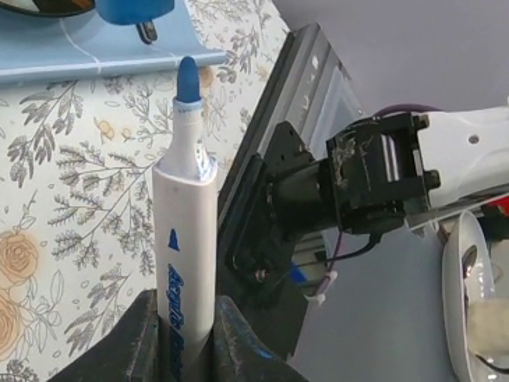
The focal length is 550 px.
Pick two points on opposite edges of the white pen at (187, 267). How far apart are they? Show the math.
Real size ≈ 1.2 cm
Opposite edges: (156, 267), (215, 267)
Apparent size = 215 - 156 = 59 px
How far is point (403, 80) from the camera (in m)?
0.701
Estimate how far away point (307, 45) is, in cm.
65.7
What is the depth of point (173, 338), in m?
0.119
